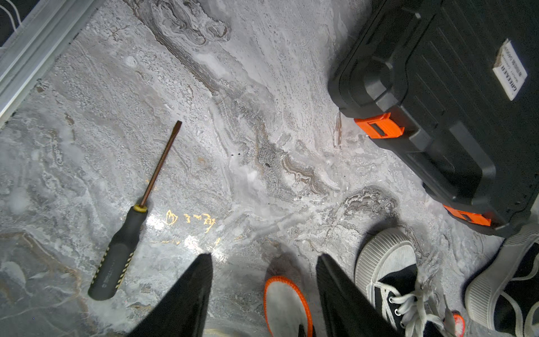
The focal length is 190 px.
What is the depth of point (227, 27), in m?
0.22
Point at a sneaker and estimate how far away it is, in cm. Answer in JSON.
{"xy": [287, 301], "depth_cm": 25.8}
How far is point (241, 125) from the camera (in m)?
0.24
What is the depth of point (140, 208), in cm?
20.7
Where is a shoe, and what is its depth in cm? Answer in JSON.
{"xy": [403, 301], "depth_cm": 26.7}
